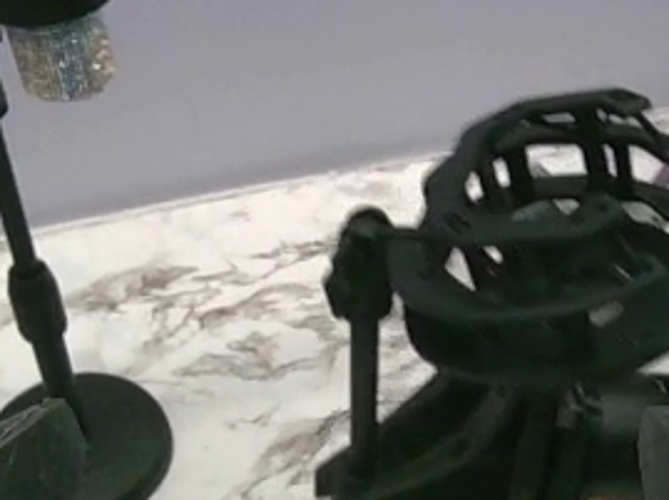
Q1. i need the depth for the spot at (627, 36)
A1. 83.5 centimetres

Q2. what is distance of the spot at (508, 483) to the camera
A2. 37.3 centimetres

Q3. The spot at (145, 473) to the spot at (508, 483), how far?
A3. 26.3 centimetres

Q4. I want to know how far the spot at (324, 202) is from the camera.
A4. 77.4 centimetres

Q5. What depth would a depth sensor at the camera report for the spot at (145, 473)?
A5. 56.4 centimetres

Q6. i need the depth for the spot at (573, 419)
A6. 35.4 centimetres

